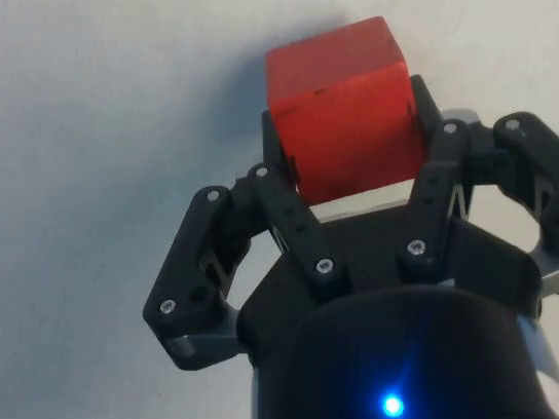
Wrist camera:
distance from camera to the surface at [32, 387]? Approx. 15.0 in
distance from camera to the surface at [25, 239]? Approx. 12.8 in
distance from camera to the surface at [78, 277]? Approx. 13.4 in
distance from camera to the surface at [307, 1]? Approx. 10.7 in
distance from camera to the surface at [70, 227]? Approx. 12.7 in
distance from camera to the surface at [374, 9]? Approx. 10.9 in
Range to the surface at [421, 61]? Approx. 11.4 in
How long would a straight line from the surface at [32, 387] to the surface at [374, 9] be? Approx. 11.6 in
